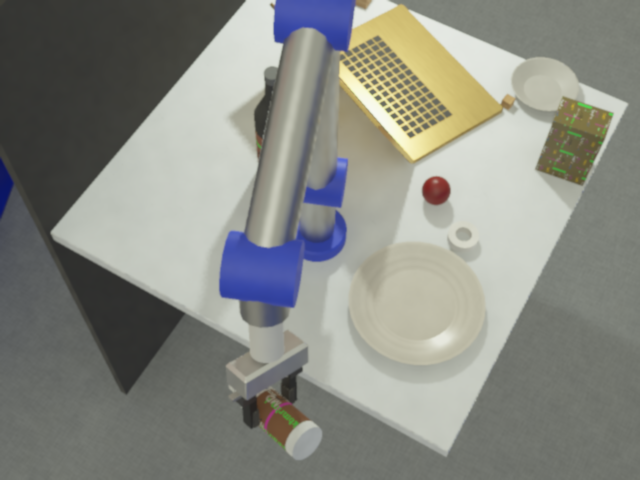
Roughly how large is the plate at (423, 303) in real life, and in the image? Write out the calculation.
Actual size ≈ 24.8 cm
Opposite edges: (349, 303), (484, 303)
Size in pixels = 484 - 349 = 135 px
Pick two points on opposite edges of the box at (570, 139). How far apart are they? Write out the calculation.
Actual size ≈ 9.8 cm
Opposite edges: (549, 132), (599, 150)
Size in pixels = √((599 - 549)² + (150 - 132)²) = 53 px
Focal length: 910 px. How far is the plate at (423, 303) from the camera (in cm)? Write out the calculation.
Distance = focal length · actual size / size in pixels = 910 · 24.8 / 135 = 167.2 cm
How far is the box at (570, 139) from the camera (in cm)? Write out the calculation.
Distance = focal length · actual size / size in pixels = 910 · 9.8 / 53 = 168.3 cm
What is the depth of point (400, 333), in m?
1.644
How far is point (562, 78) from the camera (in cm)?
193.5
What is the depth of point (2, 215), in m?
2.783
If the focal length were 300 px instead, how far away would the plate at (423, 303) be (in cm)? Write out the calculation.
Distance = focal length · actual size / size in pixels = 300 · 24.8 / 135 = 55.1 cm
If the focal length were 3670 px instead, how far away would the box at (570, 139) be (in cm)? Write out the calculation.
Distance = focal length · actual size / size in pixels = 3670 · 9.8 / 53 = 678.6 cm
